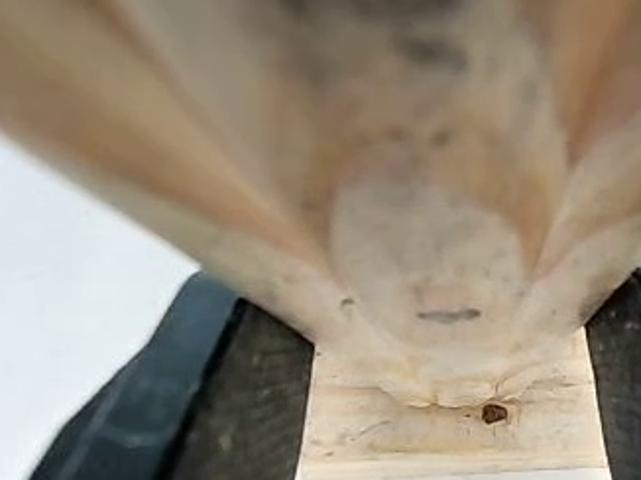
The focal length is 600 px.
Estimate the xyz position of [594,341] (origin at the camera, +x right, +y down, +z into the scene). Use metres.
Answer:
(0.038, 0.014, 0.077)

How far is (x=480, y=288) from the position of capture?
0.064 meters

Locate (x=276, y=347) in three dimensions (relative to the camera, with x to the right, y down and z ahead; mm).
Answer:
(-5, 13, 75)

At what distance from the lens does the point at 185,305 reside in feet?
0.240

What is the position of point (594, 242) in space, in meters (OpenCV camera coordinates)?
(0.028, 0.000, 0.058)

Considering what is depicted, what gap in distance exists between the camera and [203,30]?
0.160ft

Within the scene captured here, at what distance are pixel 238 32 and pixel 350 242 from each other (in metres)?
0.022

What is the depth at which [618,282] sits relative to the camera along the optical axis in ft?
0.218

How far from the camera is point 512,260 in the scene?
0.197 ft

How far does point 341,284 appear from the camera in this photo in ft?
0.217

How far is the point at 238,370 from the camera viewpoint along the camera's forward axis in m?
0.068

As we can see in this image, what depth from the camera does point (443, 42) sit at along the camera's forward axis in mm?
45

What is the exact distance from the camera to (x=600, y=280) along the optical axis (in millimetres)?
64
